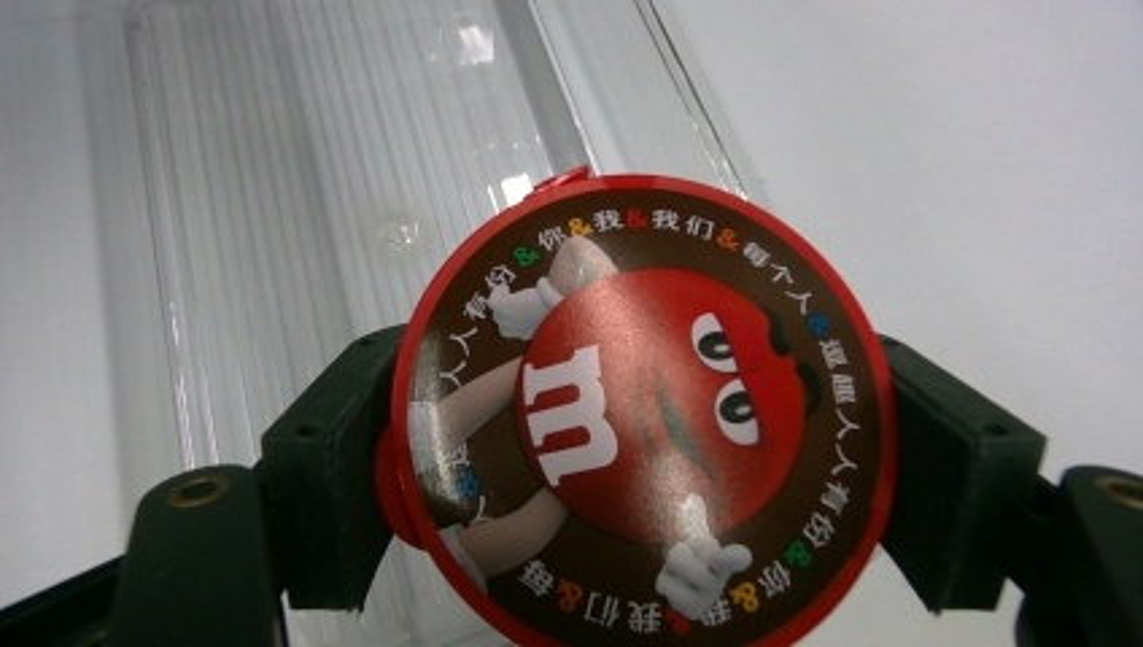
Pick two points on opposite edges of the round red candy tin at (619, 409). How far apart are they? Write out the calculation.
True span ≈ 6.7 cm
Endpoints: (394, 409), (890, 409)
Span in pixels = 890 - 394 = 496 px
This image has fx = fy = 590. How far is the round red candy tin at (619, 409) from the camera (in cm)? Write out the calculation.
Distance from the camera = focal length · true span / span in pixels = 590 · 6.7 / 496 = 8.0 cm
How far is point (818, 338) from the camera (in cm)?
8.1
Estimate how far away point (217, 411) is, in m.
0.175
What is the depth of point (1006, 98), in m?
0.243
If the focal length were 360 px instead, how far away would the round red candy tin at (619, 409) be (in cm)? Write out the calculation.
Distance from the camera = focal length · true span / span in pixels = 360 · 6.7 / 496 = 4.9 cm
